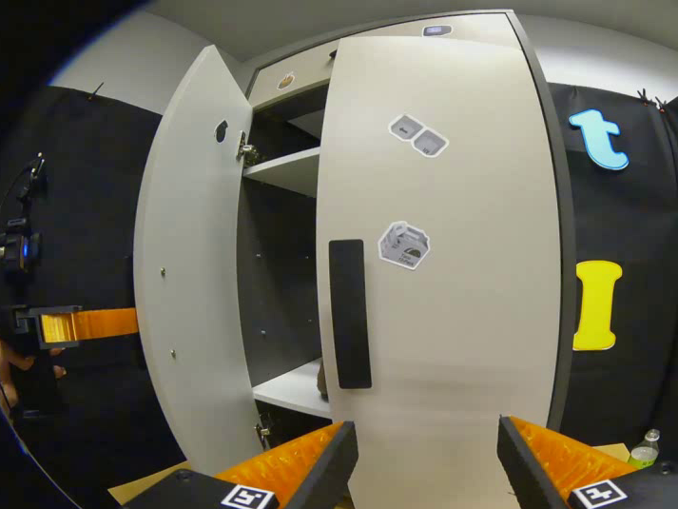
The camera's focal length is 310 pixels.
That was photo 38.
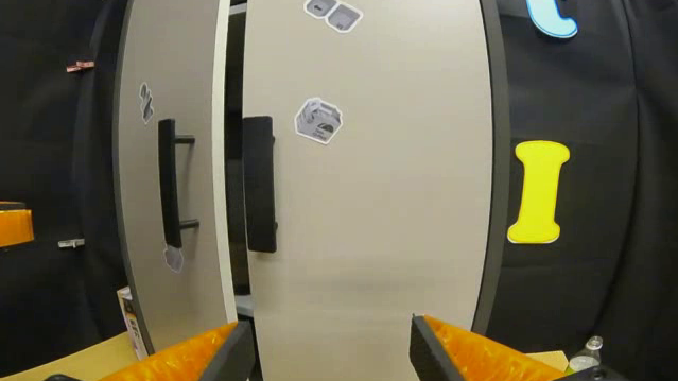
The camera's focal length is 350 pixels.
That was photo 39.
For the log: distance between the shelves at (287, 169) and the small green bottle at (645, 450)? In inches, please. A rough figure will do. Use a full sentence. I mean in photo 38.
The small green bottle at (645, 450) lies at a distance from the shelves at (287, 169) of about 38 inches.
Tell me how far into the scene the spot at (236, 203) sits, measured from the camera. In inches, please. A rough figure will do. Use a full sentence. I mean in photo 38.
In camera coordinates, the spot at (236, 203) has a depth of 22 inches.
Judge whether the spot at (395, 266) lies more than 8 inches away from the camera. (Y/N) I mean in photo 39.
Y
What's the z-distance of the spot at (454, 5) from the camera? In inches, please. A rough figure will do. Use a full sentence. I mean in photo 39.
The photo places the spot at (454, 5) at a depth of 11 inches.
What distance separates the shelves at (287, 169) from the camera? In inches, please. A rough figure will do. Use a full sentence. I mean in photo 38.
The shelves at (287, 169) have a depth from the camera of 23 inches.
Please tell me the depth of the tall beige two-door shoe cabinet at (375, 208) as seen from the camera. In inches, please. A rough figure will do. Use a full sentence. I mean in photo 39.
The distance between the lens and the tall beige two-door shoe cabinet at (375, 208) is 12 inches.
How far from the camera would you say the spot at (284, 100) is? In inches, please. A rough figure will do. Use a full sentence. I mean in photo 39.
Along the camera's viewing axis, the spot at (284, 100) is 13 inches out.
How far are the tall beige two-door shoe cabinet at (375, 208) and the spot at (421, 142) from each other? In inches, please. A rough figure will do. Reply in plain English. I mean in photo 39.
Straight-line distance, the tall beige two-door shoe cabinet at (375, 208) to the spot at (421, 142): 3 inches.
